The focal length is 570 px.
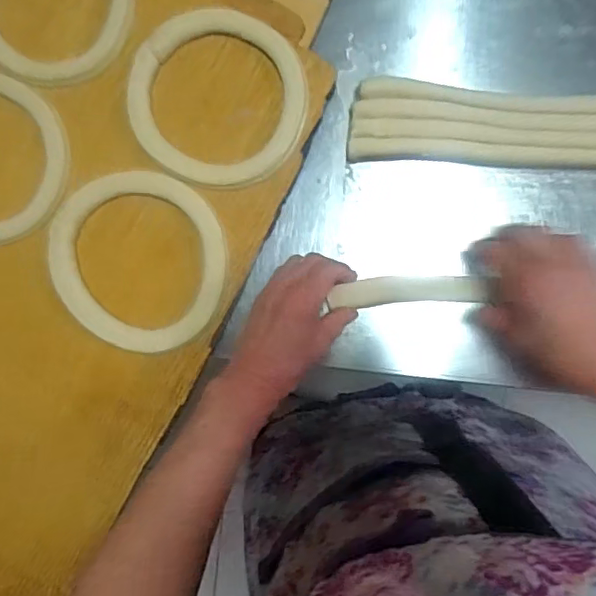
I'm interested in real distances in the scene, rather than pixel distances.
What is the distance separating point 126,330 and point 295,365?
18.1 cm

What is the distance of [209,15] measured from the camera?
51.5 centimetres

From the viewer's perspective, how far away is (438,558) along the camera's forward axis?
0.281 m

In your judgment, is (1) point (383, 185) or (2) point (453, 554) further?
(1) point (383, 185)

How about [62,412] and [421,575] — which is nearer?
[421,575]

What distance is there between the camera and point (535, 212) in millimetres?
512

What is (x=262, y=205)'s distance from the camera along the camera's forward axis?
52.4 centimetres

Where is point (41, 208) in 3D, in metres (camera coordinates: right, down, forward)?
(-0.245, -0.086, 0.543)

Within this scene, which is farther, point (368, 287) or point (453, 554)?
point (368, 287)

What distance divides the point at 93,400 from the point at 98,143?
0.247 m

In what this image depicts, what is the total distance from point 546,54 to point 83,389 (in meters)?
0.530

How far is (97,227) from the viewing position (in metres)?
0.542

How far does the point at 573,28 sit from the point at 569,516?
0.414 metres

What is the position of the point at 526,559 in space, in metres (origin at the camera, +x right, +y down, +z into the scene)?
(0.105, 0.120, 0.268)

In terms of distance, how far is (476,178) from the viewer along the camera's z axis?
0.524 m

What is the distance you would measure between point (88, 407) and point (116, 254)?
0.477 ft

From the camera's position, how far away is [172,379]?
0.525m

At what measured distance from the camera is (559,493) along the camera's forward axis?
44.7 cm

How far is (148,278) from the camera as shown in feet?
1.830

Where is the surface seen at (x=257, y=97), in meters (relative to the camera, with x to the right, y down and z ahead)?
(-0.038, -0.186, 0.518)

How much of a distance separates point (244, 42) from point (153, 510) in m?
0.404
